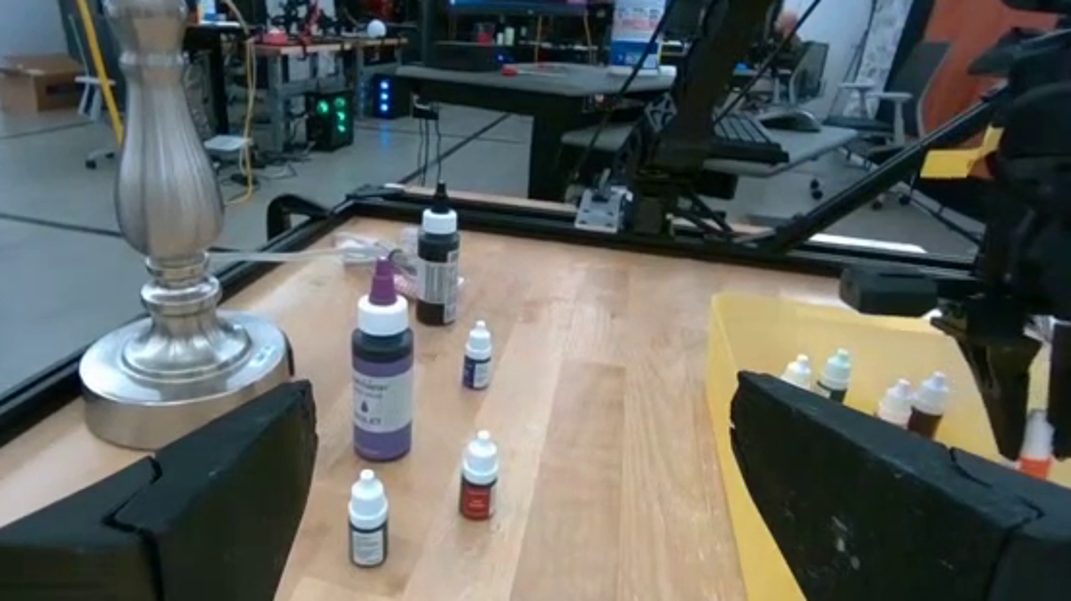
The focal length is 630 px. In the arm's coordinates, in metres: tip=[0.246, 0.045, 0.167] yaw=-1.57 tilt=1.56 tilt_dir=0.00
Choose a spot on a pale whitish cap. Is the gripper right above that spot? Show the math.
Pale whitish cap: at (1039, 431)
Spot straight below the gripper: below the picture
Error right in the picture ≈ 0.296 m
Error up in the picture ≈ 0.178 m
Picture right, in the arm's axes = (cos(yaw), sin(yaw)) = (cos(-1.57), sin(-1.57)) = (0.001, -1.000)
Picture up, in the arm's axes = (-sin(yaw), cos(yaw)) = (1.000, 0.001)
Move = error right · picture right + error up · picture up = 0.296 · (0.001, -1.000) + 0.178 · (1.000, 0.001) = (0.178, -0.296) m
Target = tip + move = (0.246, 0.045) + (0.178, -0.296) = (0.424, -0.251) m
Distance to move = √(0.178² + (-0.296)²) = 0.345 m
Lined up (within 0.02 m)? 0.345 ≥ 0.02, so no
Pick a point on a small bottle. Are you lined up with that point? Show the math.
Small bottle: at (368, 497)
Spot straight below the gripper: below the picture
Error right in the picture ≈ -0.044 m
Error up in the picture ≈ 0.135 m
Picture right, in the arm's axes = (cos(yaw), sin(yaw)) = (cos(-1.57), sin(-1.57)) = (0.001, -1.000)
Picture up, in the arm's axes = (-sin(yaw), cos(yaw)) = (1.000, 0.001)
Move = error right · picture right + error up · picture up = -0.044 · (0.001, -1.000) + 0.135 · (1.000, 0.001) = (0.135, 0.044) m
Target = tip + move = (0.246, 0.045) + (0.135, 0.044) = (0.381, 0.089) m
Distance to move = √(0.135² + 0.044²) = 0.142 m
Lined up (within 0.02 m)? 0.142 ≥ 0.02, so no
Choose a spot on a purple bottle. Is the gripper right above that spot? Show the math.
Purple bottle: at (381, 335)
Spot straight below the gripper: below the picture
Error right in the picture ≈ -0.047 m
Error up in the picture ≈ 0.205 m
Picture right, in the arm's axes = (cos(yaw), sin(yaw)) = (cos(-1.57), sin(-1.57)) = (0.001, -1.000)
Picture up, in the arm's axes = (-sin(yaw), cos(yaw)) = (1.000, 0.001)
Move = error right · picture right + error up · picture up = -0.047 · (0.001, -1.000) + 0.205 · (1.000, 0.001) = (0.205, 0.047) m
Target = tip + move = (0.246, 0.045) + (0.205, 0.047) = (0.451, 0.092) m
Distance to move = √(0.205² + 0.047²) = 0.210 m
Lined up (within 0.02 m)? 0.210 ≥ 0.02, so no
